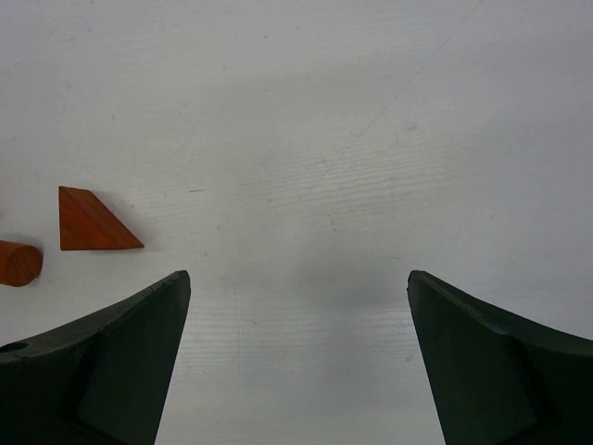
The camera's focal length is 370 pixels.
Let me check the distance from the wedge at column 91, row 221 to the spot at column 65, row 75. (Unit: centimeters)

11.1

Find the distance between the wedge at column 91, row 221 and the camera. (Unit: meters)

0.226

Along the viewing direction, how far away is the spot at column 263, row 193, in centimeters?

24.0

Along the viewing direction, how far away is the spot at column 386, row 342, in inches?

9.2

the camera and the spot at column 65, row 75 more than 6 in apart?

yes

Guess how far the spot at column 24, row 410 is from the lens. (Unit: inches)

2.4

